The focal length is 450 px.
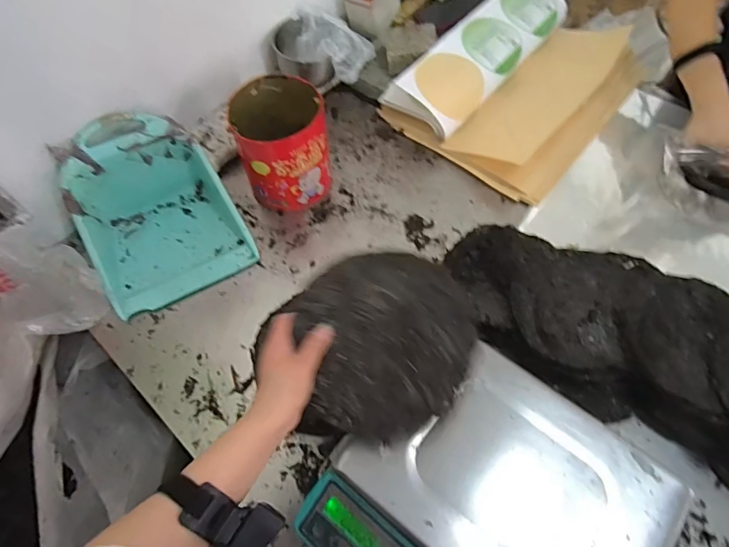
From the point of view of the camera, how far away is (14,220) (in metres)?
0.757

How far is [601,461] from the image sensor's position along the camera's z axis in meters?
0.504

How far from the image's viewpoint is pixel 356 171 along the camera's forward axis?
910 millimetres

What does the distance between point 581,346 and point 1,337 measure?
2.761ft

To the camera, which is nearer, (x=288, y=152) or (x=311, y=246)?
(x=288, y=152)

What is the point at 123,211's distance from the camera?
833mm

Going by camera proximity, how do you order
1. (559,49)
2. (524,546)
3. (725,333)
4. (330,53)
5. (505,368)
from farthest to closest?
(559,49)
(330,53)
(725,333)
(505,368)
(524,546)

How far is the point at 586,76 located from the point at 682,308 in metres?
0.550

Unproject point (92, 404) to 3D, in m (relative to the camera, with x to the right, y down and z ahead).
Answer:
(-0.423, 0.204, 0.705)

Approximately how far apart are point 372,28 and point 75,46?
596mm

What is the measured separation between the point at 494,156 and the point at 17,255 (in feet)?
2.585

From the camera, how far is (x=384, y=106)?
96.9 cm

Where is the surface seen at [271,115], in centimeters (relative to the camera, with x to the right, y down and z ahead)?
(-16.6, -28.2, 81.4)

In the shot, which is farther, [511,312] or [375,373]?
[511,312]

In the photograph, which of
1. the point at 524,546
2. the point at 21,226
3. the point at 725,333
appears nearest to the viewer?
the point at 524,546

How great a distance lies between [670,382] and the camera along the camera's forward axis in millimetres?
608

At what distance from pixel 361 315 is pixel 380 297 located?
29 millimetres

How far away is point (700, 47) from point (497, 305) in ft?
2.062

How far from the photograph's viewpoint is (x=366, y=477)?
0.506 m

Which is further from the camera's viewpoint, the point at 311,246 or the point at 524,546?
the point at 311,246

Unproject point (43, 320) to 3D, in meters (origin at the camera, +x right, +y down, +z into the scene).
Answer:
(-0.503, 0.074, 0.711)

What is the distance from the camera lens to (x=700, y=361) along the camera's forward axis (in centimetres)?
61.6

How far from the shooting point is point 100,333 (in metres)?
0.755
